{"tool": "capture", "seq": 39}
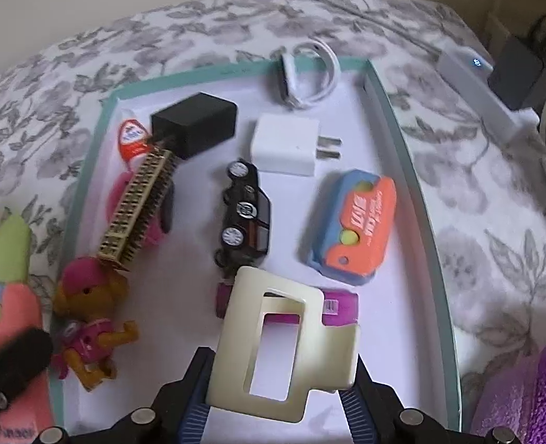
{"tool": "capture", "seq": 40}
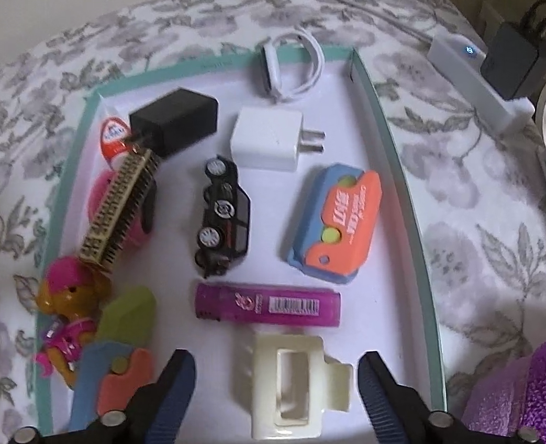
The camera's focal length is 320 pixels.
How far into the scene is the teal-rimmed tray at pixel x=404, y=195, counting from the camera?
17.6 cm

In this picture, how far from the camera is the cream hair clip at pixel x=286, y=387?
13.7 cm

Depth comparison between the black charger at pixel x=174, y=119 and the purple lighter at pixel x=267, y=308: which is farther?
the black charger

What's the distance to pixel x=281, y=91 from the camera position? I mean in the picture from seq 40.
22.5 cm

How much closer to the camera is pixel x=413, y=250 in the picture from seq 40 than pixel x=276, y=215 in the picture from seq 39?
4.4 cm

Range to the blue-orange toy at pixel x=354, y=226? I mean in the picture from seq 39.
17.7 cm

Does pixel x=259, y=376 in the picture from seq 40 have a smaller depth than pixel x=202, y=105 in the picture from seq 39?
yes

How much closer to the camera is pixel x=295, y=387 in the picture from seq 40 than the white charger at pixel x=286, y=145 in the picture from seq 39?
6.4 cm

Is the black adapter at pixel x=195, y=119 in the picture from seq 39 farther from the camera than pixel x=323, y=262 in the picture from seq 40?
yes

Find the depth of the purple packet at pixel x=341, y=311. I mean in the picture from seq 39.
16.6 cm

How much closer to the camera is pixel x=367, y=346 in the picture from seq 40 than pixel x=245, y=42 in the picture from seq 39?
15.4 cm

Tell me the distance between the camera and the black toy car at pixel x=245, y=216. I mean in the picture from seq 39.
17.4 cm

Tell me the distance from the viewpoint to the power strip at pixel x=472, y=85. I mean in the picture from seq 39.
24.5 cm

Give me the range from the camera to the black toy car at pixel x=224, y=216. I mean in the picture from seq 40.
17.0 cm

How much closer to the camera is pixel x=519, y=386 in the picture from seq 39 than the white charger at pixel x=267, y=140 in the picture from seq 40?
7.7 cm

